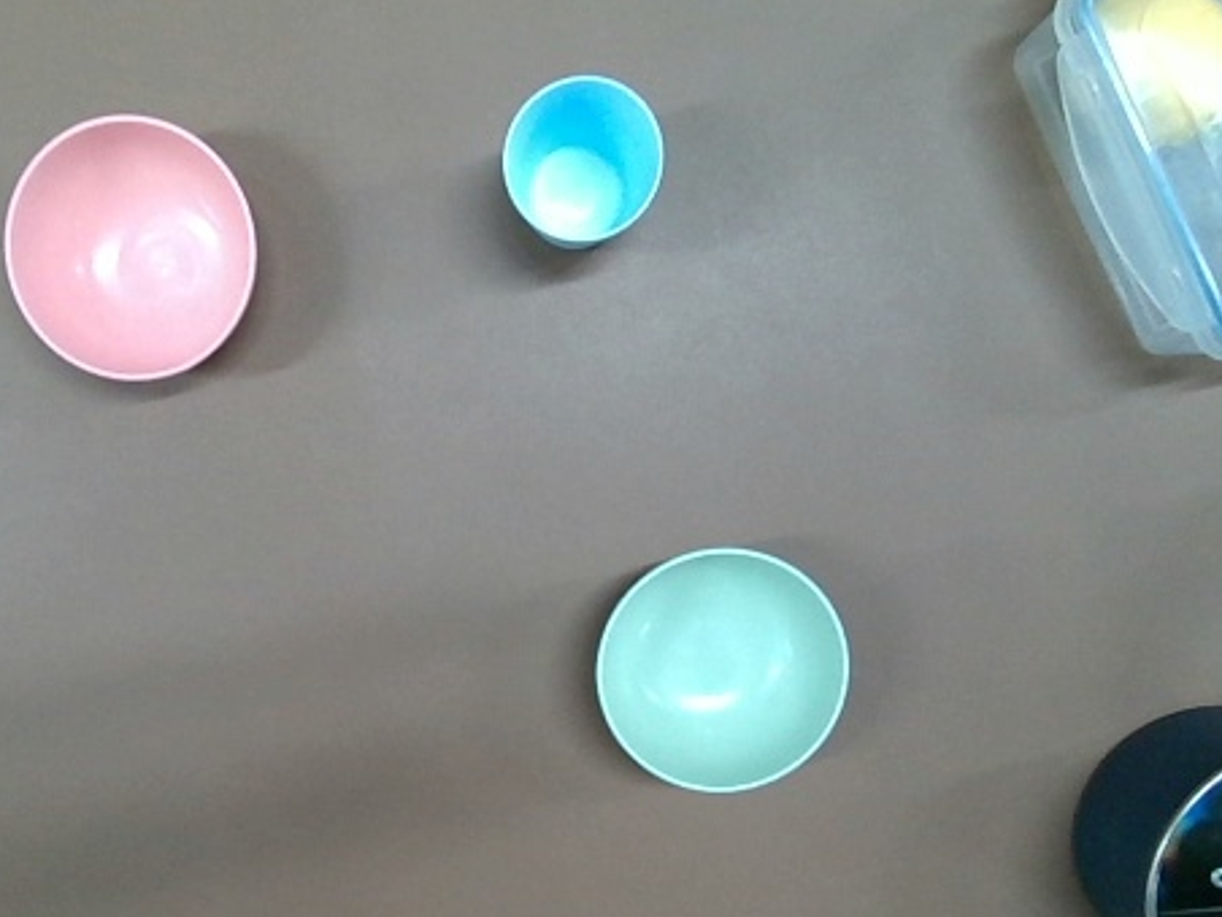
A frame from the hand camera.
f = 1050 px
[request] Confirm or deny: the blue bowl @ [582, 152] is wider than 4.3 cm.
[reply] yes
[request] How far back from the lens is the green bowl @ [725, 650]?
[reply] The image puts the green bowl @ [725, 650] at a depth of 61.2 cm.
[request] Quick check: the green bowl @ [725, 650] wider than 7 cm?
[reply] yes
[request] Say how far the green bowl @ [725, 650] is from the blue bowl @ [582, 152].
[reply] Measured in 3D, the distance from the green bowl @ [725, 650] to the blue bowl @ [582, 152] is 29.1 cm.
